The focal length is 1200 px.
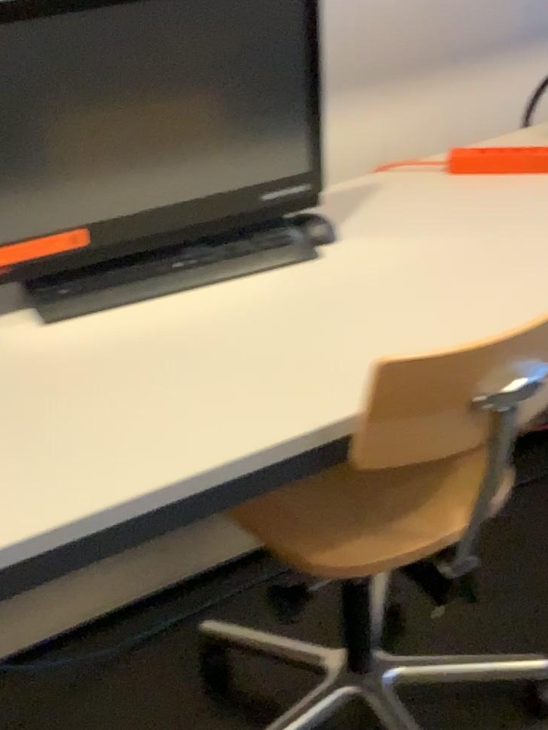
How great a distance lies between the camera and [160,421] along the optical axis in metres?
1.43

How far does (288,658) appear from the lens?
2070mm

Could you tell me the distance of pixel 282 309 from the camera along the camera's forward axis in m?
1.70

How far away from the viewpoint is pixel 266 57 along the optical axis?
5.85 ft

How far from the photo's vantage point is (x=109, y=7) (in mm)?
1631

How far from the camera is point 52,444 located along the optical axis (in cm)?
139

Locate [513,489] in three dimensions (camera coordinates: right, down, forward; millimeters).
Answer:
(497, 259, 2544)

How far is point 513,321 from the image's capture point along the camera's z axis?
1.64 meters

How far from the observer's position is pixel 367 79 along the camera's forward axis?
239 cm

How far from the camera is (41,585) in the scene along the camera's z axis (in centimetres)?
223

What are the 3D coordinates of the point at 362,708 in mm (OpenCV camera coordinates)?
(142, 559, 1980)

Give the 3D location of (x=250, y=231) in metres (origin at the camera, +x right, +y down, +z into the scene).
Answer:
(-0.04, -0.21, 1.90)
